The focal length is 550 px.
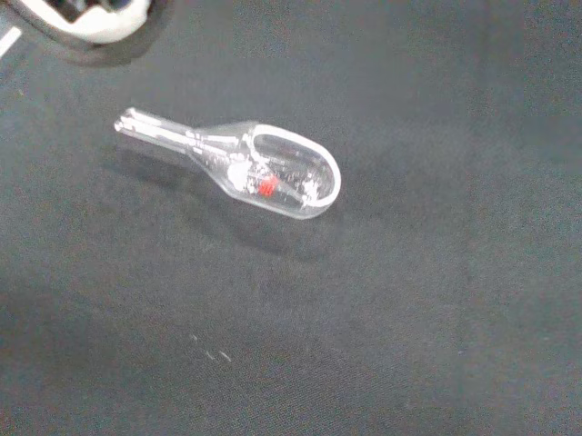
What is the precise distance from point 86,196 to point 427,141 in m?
0.180

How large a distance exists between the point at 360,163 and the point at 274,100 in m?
0.059

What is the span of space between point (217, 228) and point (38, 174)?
0.084 m

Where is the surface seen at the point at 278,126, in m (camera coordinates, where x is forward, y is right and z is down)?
(0.295, -0.008, -0.049)

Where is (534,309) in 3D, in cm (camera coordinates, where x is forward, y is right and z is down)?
(26.4, 11.3, 4.3)

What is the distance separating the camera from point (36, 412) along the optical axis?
0.661 feet

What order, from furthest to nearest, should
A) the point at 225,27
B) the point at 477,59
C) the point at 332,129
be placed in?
the point at 477,59 → the point at 225,27 → the point at 332,129

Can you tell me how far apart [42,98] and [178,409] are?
0.549 ft

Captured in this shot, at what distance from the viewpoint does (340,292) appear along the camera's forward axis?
0.819 ft

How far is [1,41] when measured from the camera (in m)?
0.287

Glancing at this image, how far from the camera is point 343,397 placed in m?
0.225

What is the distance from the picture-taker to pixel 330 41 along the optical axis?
0.339m

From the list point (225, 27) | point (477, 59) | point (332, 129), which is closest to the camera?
point (332, 129)

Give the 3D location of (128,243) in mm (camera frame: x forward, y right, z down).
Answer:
(243, -72, 11)

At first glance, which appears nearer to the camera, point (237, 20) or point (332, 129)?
point (332, 129)

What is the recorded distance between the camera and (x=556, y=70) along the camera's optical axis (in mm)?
364

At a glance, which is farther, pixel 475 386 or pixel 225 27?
pixel 225 27

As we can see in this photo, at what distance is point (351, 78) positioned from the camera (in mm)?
325

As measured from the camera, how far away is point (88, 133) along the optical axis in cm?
27.0

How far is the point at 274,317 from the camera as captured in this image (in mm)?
237

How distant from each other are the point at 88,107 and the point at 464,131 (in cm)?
20.3

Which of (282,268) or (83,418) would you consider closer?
(83,418)

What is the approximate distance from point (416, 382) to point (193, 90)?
184 millimetres
